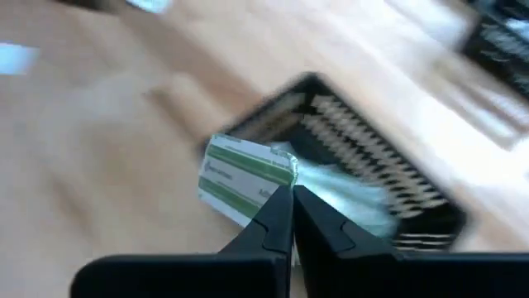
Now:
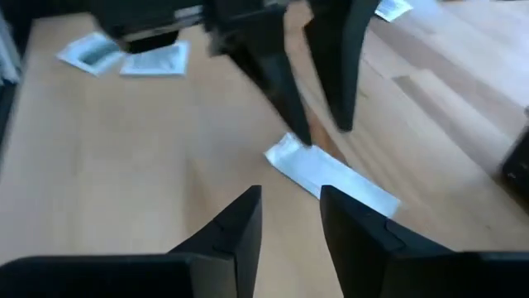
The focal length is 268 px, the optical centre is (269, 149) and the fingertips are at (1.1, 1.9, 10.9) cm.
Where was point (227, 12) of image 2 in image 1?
out of view
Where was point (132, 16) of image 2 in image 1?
out of view
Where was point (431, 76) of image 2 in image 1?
[187, 80]
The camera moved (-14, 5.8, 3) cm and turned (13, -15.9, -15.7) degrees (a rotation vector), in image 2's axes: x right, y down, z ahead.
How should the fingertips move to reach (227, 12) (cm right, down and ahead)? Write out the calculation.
Same point in image 1: out of view, so can't triangulate
Depth by eye ≈ 11.7 cm
Right of the camera = (x - centre x) × depth / focal length = (227 - 269) × 11.7 / 268 = -1.8 cm
Down from the camera = (y - centre y) × depth / focal length = (12 - 149) × 11.7 / 268 = -6.0 cm
From the fingertips = (right, down, depth) - fingertips = (-1.8, -6.0, 11.7) - (1.1, 1.9, 10.9) = (-2.9, -7.9, 0.8) cm
Is that point where the fingertips would close? no
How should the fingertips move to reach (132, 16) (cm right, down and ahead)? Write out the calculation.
Same point in image 1: out of view, so can't triangulate
Depth by eye ≈ 10.7 cm
Right of the camera = (x - centre x) × depth / focal length = (132 - 269) × 10.7 / 268 = -5.5 cm
Down from the camera = (y - centre y) × depth / focal length = (16 - 149) × 10.7 / 268 = -5.3 cm
From the fingertips = (right, down, depth) - fingertips = (-5.5, -5.3, 10.7) - (1.1, 1.9, 10.9) = (-6.6, -7.2, -0.2) cm
Is that point where the fingertips would close? no
